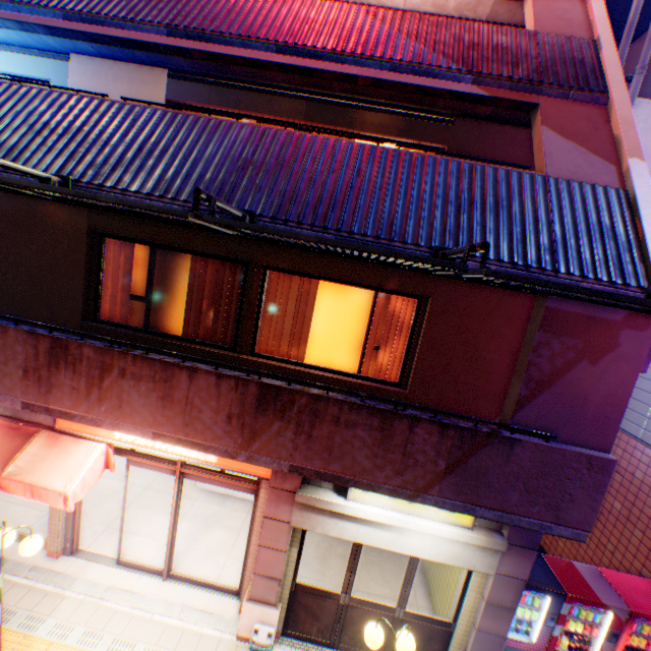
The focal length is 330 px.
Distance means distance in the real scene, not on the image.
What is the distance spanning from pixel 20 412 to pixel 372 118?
8776 mm

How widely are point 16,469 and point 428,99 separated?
974 centimetres

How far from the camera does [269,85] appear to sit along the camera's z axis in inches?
264

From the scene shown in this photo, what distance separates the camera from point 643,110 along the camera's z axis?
27.8 ft

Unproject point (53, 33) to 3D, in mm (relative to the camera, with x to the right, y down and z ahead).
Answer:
(-4990, -5363, 5969)

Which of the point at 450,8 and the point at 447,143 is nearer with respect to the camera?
the point at 447,143

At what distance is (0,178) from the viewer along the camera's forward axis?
3.05 meters

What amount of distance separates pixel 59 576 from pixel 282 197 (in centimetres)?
853

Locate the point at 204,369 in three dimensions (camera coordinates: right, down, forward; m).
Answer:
(-1.62, 0.59, 4.38)

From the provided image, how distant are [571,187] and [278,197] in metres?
4.02

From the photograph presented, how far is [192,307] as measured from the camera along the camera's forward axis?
6.02 m

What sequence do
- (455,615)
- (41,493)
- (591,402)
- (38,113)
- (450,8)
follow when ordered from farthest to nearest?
(450,8) → (455,615) → (41,493) → (38,113) → (591,402)

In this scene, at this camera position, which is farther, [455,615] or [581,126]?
[455,615]

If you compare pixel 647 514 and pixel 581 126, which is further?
pixel 647 514

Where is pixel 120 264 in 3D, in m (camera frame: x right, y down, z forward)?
(-3.80, -1.12, 6.04)

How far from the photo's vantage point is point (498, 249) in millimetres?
4004

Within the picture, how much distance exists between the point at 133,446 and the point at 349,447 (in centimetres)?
404

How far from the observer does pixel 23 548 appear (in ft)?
16.1

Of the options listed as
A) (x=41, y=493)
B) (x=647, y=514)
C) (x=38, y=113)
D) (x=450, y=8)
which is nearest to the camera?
(x=38, y=113)

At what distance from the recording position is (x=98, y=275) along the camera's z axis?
19.2 ft

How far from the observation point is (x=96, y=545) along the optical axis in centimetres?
734

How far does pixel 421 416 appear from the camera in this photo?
4.20 meters

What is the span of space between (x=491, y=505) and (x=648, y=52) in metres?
11.2
